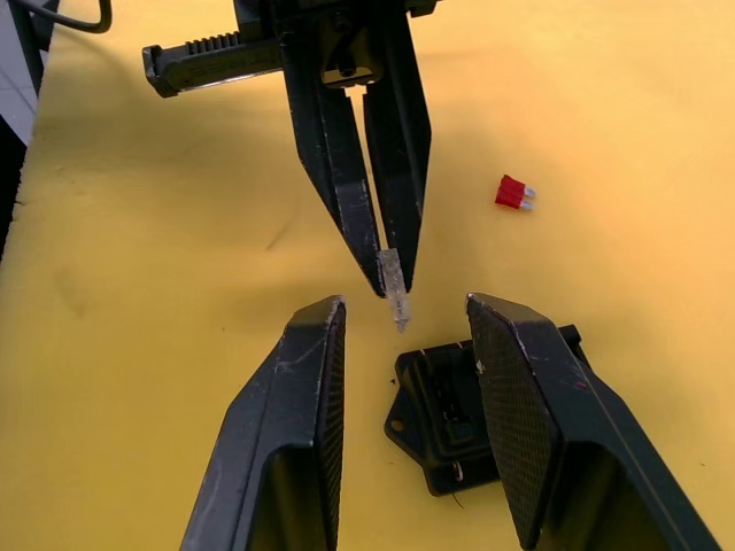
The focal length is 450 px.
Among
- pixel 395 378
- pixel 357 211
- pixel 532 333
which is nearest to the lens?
pixel 532 333

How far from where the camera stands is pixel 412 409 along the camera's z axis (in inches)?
6.25

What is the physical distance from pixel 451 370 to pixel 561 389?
88 mm

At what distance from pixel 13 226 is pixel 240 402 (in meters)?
0.199

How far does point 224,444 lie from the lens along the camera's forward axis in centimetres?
6.1

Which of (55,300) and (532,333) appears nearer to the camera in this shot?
(532,333)

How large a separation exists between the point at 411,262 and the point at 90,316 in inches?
5.46

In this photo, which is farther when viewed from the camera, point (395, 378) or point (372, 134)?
point (395, 378)

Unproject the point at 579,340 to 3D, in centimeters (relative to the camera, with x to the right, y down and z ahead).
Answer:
(7.4, 2.4, 15.9)

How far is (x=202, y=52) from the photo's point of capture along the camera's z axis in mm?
144

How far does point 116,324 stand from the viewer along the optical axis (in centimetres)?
18.0

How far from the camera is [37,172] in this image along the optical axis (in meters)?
0.221

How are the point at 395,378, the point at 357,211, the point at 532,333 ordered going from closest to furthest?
the point at 532,333 < the point at 357,211 < the point at 395,378

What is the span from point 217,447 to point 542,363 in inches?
1.94

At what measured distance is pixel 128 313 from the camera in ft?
0.600

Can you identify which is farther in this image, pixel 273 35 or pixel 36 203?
pixel 36 203

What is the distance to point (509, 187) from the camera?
0.224 m

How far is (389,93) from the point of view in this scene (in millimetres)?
121

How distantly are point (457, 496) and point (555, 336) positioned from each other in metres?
0.104

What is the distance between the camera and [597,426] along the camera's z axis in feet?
0.202

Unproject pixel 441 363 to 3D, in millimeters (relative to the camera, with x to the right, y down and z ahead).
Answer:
(24, 31, 154)

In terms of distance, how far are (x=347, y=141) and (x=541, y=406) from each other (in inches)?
3.25

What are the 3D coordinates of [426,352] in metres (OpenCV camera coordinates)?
(0.021, 0.030, 0.167)
